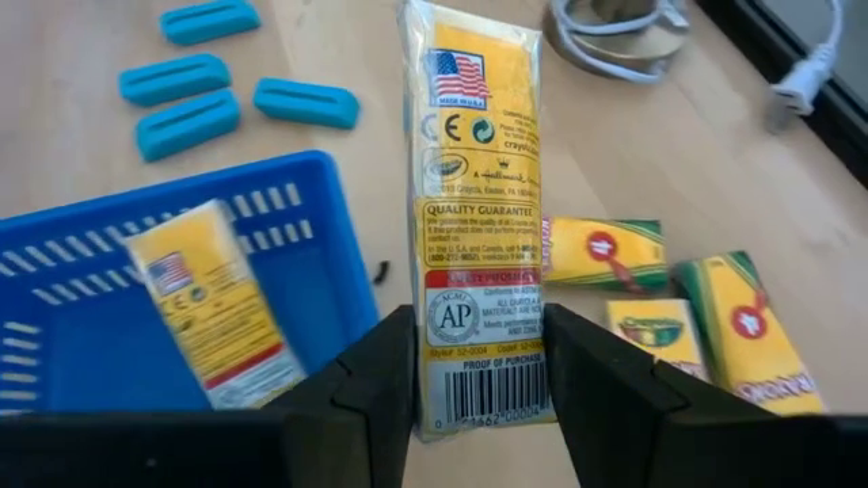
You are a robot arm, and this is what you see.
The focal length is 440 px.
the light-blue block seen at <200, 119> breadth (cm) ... 2.3
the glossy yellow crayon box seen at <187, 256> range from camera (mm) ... 164
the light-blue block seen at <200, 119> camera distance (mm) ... 239
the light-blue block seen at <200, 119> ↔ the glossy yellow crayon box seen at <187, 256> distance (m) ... 0.111
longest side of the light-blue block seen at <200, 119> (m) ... 0.055
